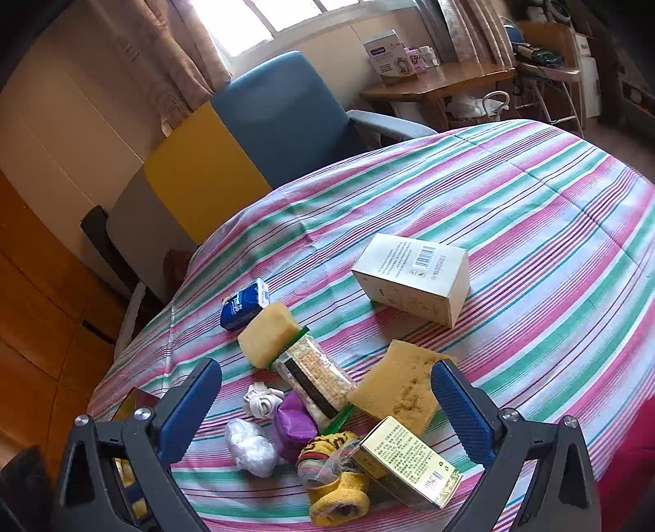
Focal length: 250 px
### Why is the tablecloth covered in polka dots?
It's actually striped, not dotted.

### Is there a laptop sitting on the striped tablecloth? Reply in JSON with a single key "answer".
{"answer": "no"}

### Taking the gold box at pixel <409, 463> as the reference, how far behind it is the white carton at pixel <414, 278> in depth? Answer in a sentence.
Depth difference is 7.6 cm.

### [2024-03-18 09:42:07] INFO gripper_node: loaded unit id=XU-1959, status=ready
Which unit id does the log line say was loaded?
XU-1959

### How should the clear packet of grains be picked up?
Grip it gently around the middle so the plastic doesn't tear and spill the contents.

